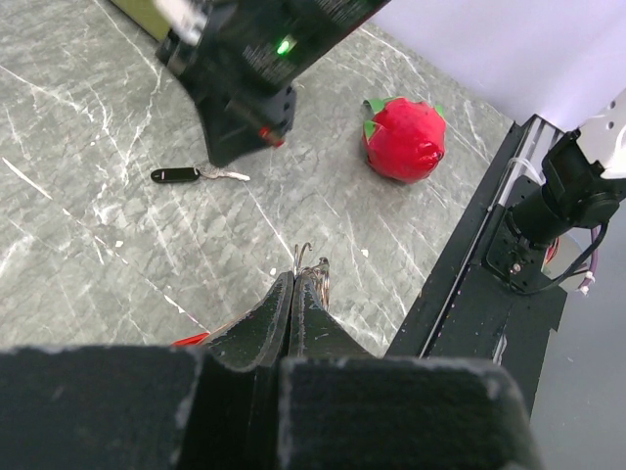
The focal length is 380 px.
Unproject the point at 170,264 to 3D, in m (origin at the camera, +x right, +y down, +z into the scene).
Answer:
(-0.128, 0.025, 0.348)

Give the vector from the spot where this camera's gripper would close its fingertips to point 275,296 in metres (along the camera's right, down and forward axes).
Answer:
(-0.005, 0.000, -0.032)

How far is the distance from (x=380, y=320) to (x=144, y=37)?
45.7cm

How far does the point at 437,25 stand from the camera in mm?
672

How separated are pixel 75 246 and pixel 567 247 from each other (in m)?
0.59

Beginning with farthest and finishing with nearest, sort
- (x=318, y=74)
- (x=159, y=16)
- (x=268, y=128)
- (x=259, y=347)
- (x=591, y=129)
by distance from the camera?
(x=318, y=74)
(x=159, y=16)
(x=591, y=129)
(x=268, y=128)
(x=259, y=347)

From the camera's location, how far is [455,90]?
0.65 metres

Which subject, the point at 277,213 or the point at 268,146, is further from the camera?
the point at 277,213

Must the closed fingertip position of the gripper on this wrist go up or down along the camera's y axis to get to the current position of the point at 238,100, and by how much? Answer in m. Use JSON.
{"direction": "up", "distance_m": 0.107}

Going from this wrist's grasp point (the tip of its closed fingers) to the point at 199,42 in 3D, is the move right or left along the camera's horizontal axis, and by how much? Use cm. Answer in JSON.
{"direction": "left", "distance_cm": 6.1}

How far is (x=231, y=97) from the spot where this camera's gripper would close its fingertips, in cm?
15.6

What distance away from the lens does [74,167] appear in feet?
1.21

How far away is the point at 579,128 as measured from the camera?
39.6 centimetres

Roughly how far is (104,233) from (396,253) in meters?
0.30

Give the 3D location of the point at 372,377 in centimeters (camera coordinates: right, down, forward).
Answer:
(0.5, 1.2, 3.2)

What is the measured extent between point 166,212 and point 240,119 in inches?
5.95

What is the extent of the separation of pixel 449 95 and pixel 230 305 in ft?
1.69

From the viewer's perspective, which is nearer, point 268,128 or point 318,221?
point 268,128

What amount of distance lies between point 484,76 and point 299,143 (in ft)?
1.40

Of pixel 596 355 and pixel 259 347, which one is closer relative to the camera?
pixel 259 347

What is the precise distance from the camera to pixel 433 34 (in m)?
0.69

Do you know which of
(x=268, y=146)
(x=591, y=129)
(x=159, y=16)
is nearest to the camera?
(x=268, y=146)

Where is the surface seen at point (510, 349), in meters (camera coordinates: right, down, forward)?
(0.212, 0.119, 0.405)

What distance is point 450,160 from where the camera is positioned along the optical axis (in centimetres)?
54.7

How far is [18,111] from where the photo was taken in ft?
1.25

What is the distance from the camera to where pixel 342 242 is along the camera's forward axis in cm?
41.7

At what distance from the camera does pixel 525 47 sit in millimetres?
624
